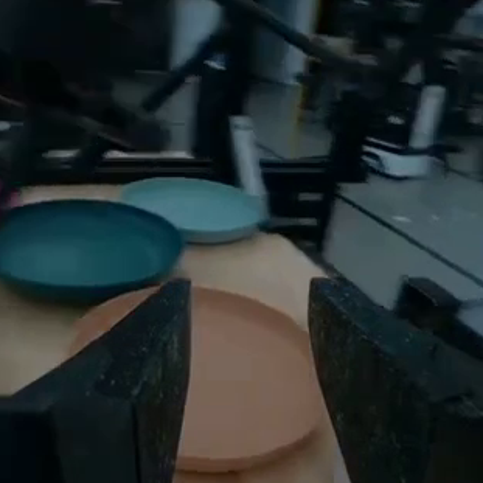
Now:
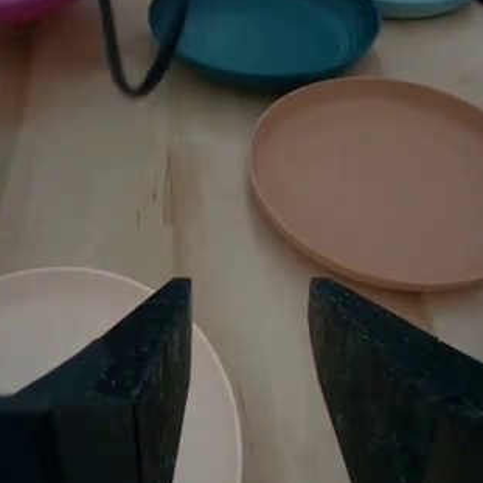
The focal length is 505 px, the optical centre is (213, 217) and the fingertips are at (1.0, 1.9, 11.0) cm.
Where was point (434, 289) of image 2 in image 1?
[251, 465]
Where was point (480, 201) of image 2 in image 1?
[282, 381]
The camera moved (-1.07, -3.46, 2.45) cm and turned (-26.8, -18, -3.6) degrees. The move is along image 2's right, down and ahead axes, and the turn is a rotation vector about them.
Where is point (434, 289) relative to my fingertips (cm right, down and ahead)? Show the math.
Match in image 1: (251, 465)
Lens distortion: small
Without the rotation = (251, 465) rotated by (26.8, 18, 3.6) degrees = (401, 224)
Disparity in y = 224 - 289 = -65 px
Pixels from centre = 224 - 217 = 7 px
Depth = (focal length × move down - pixels from centre × move ahead) / disparity = (505 × (-3.46) - 7 × 2.45) / (-65) = (-1747.3 - 17.15) / (-65) = -1764.45 / (-65) = 27.1 cm
Right of the camera = (x - centre x) × depth / focal length = (434 - 213) × 27.1 / 505 = 11.9 cm
Down from the camera = (y - centre y) × depth / focal length = (289 - 217) × 27.1 / 505 = 3.9 cm
Offset = (right, down, depth) - fingertips = (11.9, 3.9, 27.1) - (1.0, 1.9, 11.0) = (10.9, 2.0, 16.1) cm
If I closed now, would that point be between the fingertips? no
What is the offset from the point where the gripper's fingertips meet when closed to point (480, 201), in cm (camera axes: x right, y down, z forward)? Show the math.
Match in image 1: (282, 381)
Lens distortion: small
Without the rotation = (282, 381) rotated by (26.8, 18, 3.6) degrees = (449, 150)
Disparity in y = 150 - 201 = -51 px
Pixels from centre = 150 - 217 = -67 px
Depth = (focal length × move down - pixels from centre × move ahead) / disparity = (505 × (-3.46) - (-67) × 2.45) / (-51) = (-1747.3 - (-164.15)) / (-51) = -1583.15 / (-51) = 31.0 cm
Right of the camera ≈ 16.6 cm
Down from the camera ≈ -1.0 cm
Offset = (right, down, depth) - fingertips = (16.6, -1.0, 31.0) - (1.0, 1.9, 11.0) = (15.6, -2.9, 20.0) cm
If I closed now, would that point be between the fingertips? no
